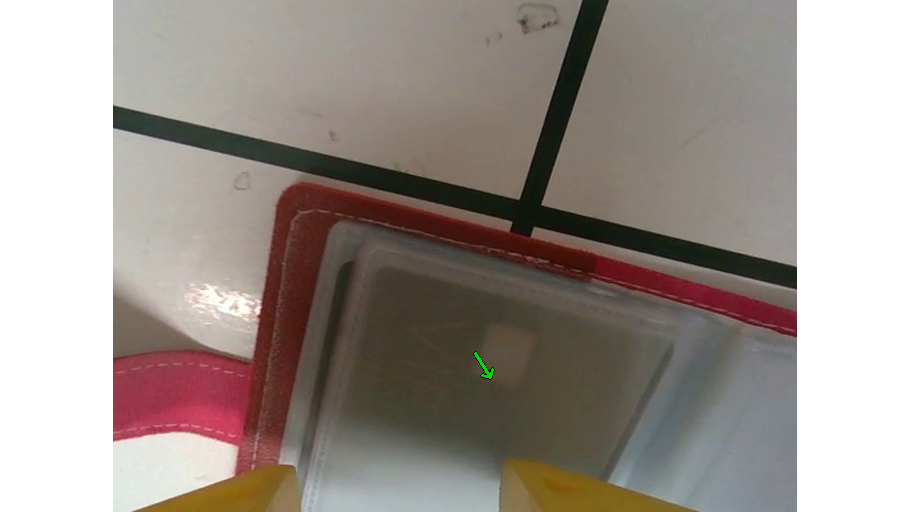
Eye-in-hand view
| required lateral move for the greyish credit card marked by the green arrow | Right |
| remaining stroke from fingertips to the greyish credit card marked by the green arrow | 0.009 m |
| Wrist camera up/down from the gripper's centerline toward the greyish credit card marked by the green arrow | Up |
